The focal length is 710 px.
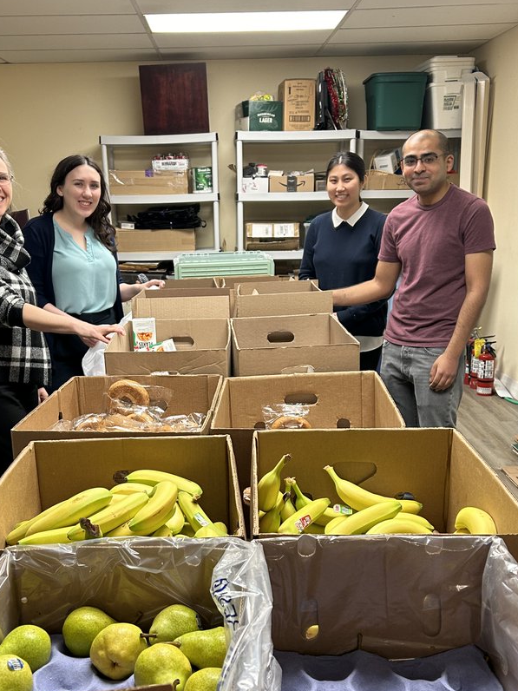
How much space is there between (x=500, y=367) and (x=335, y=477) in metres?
4.59

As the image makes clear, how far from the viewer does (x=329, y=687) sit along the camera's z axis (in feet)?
3.47

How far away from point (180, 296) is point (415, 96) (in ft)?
12.0

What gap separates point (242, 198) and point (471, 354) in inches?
89.3

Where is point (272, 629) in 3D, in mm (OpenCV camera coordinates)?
(22, 466, 1130)

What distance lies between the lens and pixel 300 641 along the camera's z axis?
3.80 ft

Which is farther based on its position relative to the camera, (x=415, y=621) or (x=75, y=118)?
(x=75, y=118)

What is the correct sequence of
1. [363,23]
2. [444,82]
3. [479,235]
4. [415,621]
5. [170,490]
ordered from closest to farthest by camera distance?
[415,621], [170,490], [479,235], [363,23], [444,82]

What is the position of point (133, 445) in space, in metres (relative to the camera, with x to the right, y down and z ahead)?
(-0.28, 0.22, 1.55)

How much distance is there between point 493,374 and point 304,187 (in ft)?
7.07

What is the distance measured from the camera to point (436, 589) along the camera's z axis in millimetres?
1150

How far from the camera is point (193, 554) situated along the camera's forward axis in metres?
1.15

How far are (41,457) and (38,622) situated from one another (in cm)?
46

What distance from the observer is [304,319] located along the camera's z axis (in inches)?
109

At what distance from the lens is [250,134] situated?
19.6 ft

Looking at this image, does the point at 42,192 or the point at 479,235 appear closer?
the point at 479,235

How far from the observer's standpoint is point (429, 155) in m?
2.53

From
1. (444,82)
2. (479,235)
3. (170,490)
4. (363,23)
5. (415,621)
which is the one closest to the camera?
(415,621)

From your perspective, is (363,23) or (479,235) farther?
(363,23)

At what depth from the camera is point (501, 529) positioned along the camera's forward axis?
1.30 meters

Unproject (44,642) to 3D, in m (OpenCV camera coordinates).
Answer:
(-0.34, 0.47, 1.06)

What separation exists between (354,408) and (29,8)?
3.46 meters

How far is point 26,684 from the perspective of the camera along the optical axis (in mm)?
964
